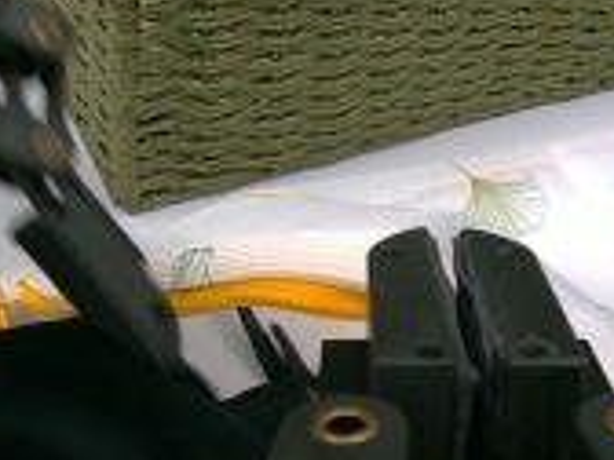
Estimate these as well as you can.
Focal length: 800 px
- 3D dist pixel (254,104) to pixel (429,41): 3 inches
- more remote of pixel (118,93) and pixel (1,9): pixel (118,93)
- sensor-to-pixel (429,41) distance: 13 inches
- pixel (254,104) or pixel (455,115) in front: pixel (254,104)
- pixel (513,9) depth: 13 inches
